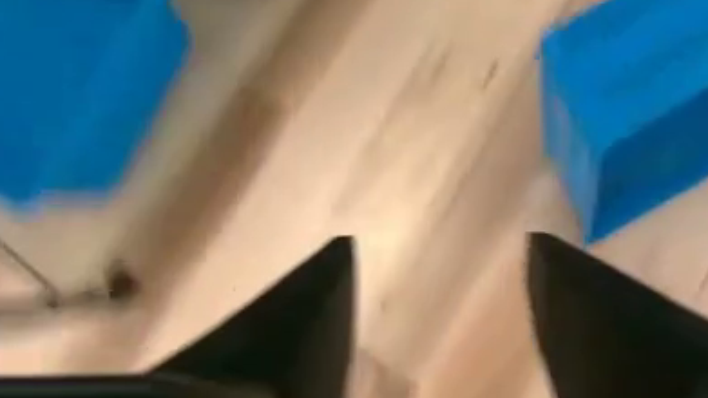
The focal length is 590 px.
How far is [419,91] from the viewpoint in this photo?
318 millimetres

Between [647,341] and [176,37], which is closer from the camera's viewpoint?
[647,341]

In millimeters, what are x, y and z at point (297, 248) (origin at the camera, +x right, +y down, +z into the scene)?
(-29, 26, 315)

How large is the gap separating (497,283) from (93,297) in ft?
0.718

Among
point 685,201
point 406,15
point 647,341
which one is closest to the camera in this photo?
point 647,341

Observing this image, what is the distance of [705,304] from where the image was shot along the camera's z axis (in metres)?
0.265

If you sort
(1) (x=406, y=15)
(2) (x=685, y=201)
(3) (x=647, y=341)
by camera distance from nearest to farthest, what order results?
(3) (x=647, y=341)
(2) (x=685, y=201)
(1) (x=406, y=15)

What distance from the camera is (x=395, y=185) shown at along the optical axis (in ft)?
1.017

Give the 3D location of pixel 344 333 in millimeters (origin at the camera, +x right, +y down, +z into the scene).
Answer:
(-1, 20, 89)

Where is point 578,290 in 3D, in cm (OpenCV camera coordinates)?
(3.1, 1.3, 8.1)

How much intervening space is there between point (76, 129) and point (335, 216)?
0.130 m

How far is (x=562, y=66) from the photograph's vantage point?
0.677ft

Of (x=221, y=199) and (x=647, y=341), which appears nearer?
(x=647, y=341)

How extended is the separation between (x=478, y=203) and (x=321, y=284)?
22.5 cm

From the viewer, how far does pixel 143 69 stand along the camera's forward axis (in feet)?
0.913

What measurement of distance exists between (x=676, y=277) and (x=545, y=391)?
8.2 centimetres

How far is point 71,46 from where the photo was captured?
29.3 cm

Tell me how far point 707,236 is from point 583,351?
234 millimetres

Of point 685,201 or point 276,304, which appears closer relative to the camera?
point 276,304

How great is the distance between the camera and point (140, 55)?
27.2 cm

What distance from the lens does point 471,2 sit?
12.61 inches

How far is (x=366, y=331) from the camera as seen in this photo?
0.980ft

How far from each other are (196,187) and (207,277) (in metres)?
0.052
